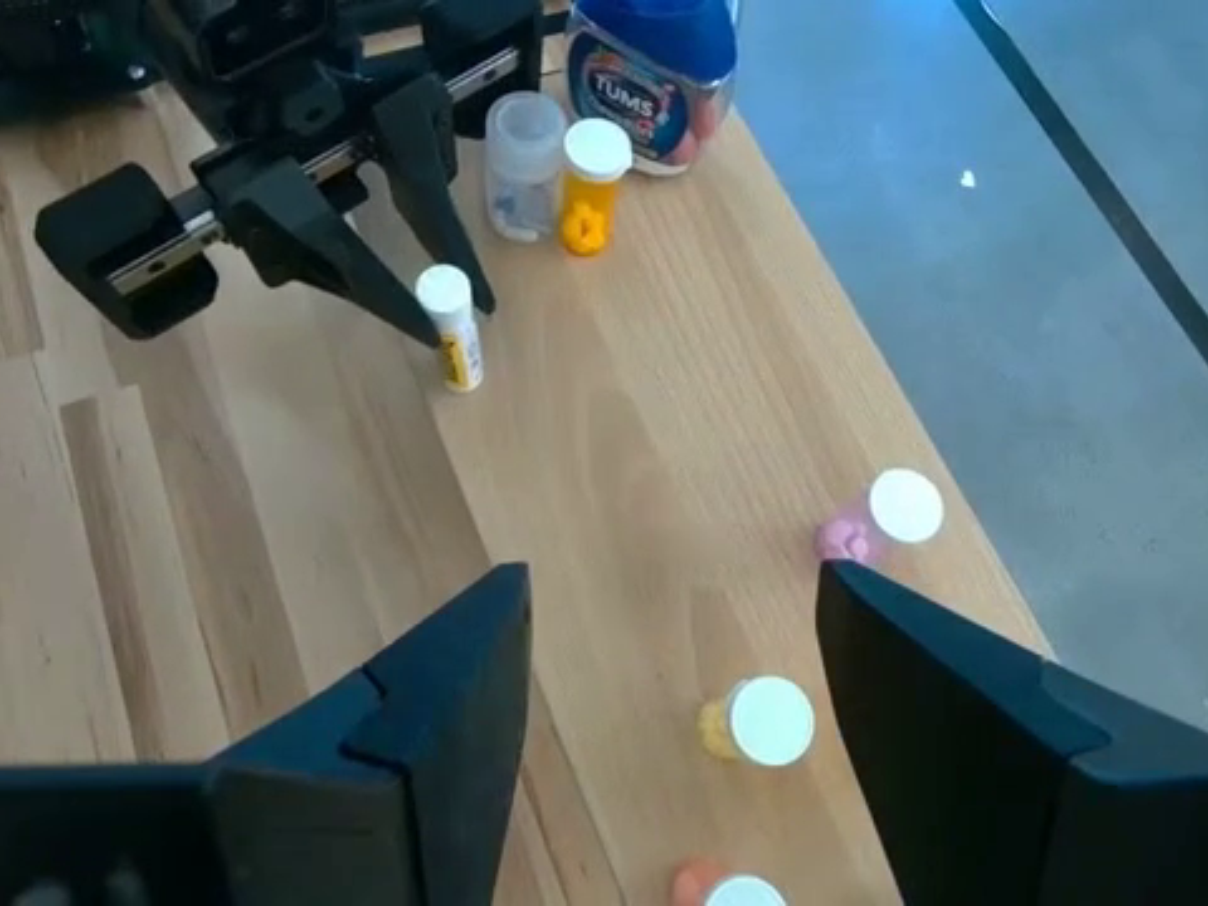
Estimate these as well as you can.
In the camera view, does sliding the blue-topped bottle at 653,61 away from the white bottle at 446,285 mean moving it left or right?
right
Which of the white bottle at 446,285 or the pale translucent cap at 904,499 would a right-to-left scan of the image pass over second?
the white bottle
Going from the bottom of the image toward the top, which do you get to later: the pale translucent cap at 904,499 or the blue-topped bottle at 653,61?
the blue-topped bottle
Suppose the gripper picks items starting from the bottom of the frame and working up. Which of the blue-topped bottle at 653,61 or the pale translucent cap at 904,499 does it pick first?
the pale translucent cap
